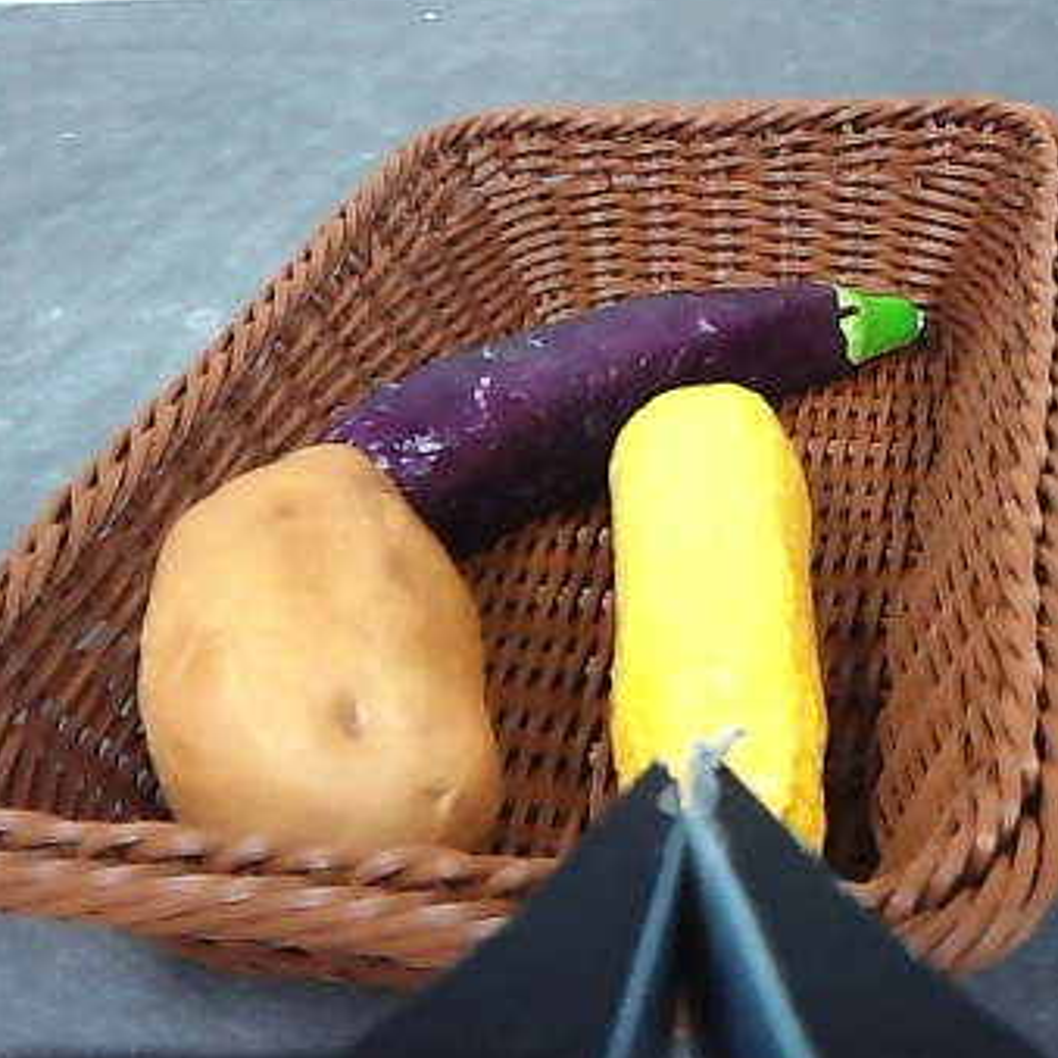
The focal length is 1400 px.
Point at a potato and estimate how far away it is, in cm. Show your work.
Pixel: (310, 641)
Edge pixels: (142, 646), (479, 646)
Apparent size = 479 - 142 = 337 px
Real size: about 5.6 cm
Distance = focal length * real size / apparent size = 1400 * 5.6 / 337 = 23.3 cm
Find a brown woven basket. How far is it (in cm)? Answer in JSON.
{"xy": [947, 226], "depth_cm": 38.3}
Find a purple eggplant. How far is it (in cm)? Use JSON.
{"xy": [497, 438], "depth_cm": 30.5}
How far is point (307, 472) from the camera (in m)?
0.257
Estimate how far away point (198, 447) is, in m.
0.296
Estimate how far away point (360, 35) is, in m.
0.694
